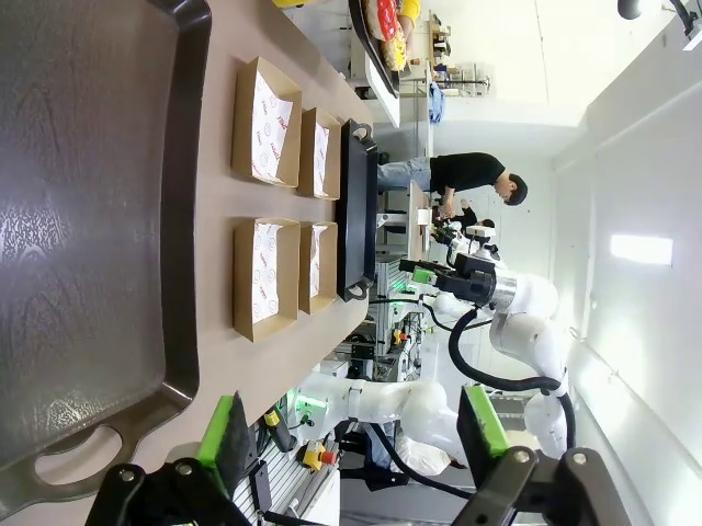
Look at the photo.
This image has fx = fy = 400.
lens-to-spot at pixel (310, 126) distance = 1.9 feet
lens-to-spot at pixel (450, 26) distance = 11.8 feet
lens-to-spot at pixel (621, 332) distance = 8.9 feet
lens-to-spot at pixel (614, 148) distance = 9.3 feet
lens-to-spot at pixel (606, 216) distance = 10.1 feet
